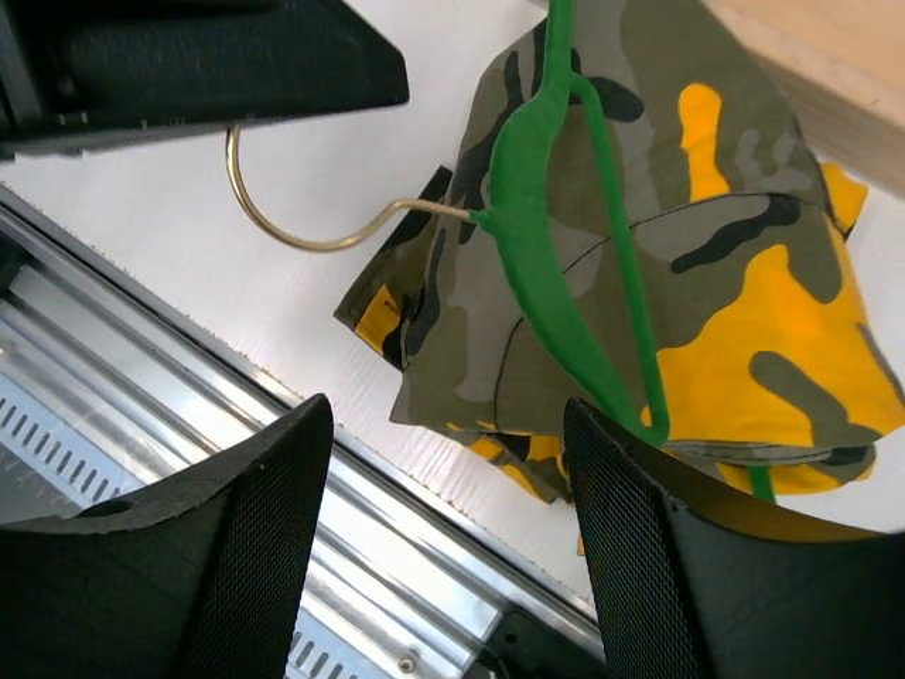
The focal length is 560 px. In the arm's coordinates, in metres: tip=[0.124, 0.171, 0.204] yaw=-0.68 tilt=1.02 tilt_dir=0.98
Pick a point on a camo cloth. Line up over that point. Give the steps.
Camo cloth: pixel (778, 375)
Spot straight below the gripper: (486, 409)
Offset right in the picture ≈ 0.119 m
Offset up in the picture ≈ 0.012 m
Picture right, in the arm's axes = (cos(yaw), sin(yaw)) = (cos(-0.68), sin(-0.68)) = (0.778, -0.629)
Picture up, in the arm's axes = (-sin(yaw), cos(yaw)) = (0.629, 0.778)
Move = offset right * picture right + offset up * picture up = 0.119 * (0.778, -0.629) + 0.012 * (0.629, 0.778) = (0.100, -0.066) m
Target = tip + move = (0.124, 0.171) + (0.100, -0.066) = (0.224, 0.105) m
Length of the move = sqrt(0.100^2 + (-0.066)^2) = 0.120 m
Lined up before the move (within 0.02 m)? 0.120 >= 0.02, so no
